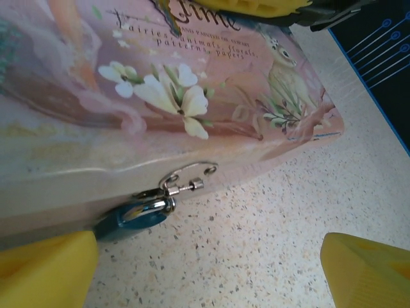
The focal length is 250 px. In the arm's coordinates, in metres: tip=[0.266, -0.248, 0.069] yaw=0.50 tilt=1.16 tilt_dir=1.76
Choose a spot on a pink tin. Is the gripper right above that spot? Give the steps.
Pink tin: at (192, 77)
Going straight down, the gripper lands at: (146, 266)
Offset right in the picture ~ -0.025 m (as if seen from straight overhead; perspective puts the point's pixel right of the landing spot)
Offset up in the picture ~ 0.050 m
Picture right, in the arm's axes = (cos(yaw), sin(yaw)) = (cos(0.50), sin(0.50)) = (0.878, 0.479)
Picture up, in the arm's axes = (-sin(yaw), cos(yaw)) = (-0.479, 0.878)
Move = offset right * picture right + offset up * picture up = -0.025 * (0.878, 0.479) + 0.050 * (-0.479, 0.878) = (-0.046, 0.032) m
Target = tip + move = (0.266, -0.248) + (-0.046, 0.032) = (0.220, -0.216) m
Distance to move = sqrt((-0.046)**2 + 0.032**2) = 0.056 m
Lined up (within 0.02 m)? 0.056 >= 0.02, so no
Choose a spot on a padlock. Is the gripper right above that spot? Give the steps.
Padlock: at (138, 215)
Going straight down, the gripper lands at: (146, 266)
Offset right in the picture ~ -0.025 m
Offset up in the picture ~ 0.009 m
Picture right, in the arm's axes = (cos(yaw), sin(yaw)) = (cos(0.50), sin(0.50)) = (0.878, 0.479)
Picture up, in the arm's axes = (-sin(yaw), cos(yaw)) = (-0.479, 0.878)
Move = offset right * picture right + offset up * picture up = -0.025 * (0.878, 0.479) + 0.009 * (-0.479, 0.878) = (-0.026, -0.004) m
Target = tip + move = (0.266, -0.248) + (-0.026, -0.004) = (0.240, -0.252) m
Distance to move = sqrt((-0.026)**2 + (-0.004)**2) = 0.026 m
Lined up (within 0.02 m)? 0.026 >= 0.02, so no
